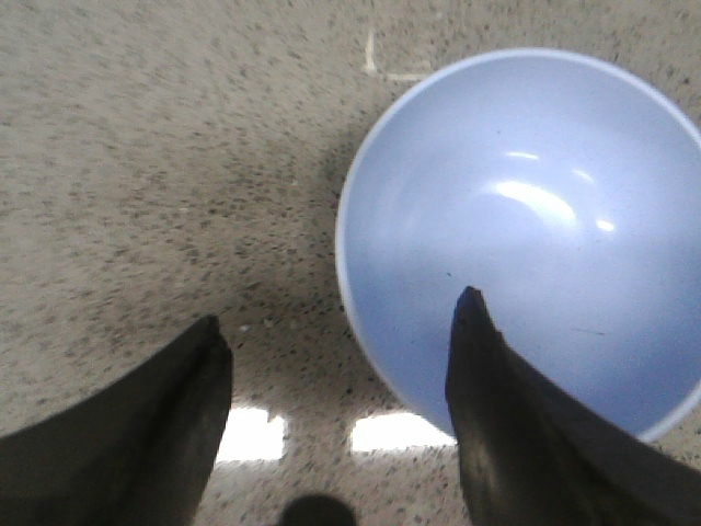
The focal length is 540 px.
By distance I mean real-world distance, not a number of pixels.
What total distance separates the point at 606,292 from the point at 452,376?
0.428 feet

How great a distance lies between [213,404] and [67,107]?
183 mm

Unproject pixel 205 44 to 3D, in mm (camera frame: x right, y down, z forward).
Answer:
(-65, -86, 239)

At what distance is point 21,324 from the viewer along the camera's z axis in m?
0.216

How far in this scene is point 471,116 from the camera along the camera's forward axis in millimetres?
208

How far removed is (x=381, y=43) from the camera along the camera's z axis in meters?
0.243

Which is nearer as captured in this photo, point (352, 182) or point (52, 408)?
point (352, 182)

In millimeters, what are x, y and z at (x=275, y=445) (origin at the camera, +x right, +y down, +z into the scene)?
(-30, 82, 213)

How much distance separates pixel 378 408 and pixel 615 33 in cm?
19.9

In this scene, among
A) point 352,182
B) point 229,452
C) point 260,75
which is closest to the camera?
point 352,182

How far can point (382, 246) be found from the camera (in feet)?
0.694

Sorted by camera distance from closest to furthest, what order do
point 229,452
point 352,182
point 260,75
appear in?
point 352,182
point 229,452
point 260,75

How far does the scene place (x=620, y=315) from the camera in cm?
20.9

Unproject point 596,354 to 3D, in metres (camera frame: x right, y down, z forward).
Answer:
(0.094, 0.045, 0.209)

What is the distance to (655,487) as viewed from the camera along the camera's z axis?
6.4cm

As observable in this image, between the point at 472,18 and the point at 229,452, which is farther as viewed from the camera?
the point at 472,18

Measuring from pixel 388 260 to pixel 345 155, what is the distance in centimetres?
5.1

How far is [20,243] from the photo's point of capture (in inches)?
8.70

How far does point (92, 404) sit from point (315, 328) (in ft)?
0.477

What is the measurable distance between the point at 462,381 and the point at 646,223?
0.450 ft

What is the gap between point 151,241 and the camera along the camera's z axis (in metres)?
0.224

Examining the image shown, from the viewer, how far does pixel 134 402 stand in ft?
0.260
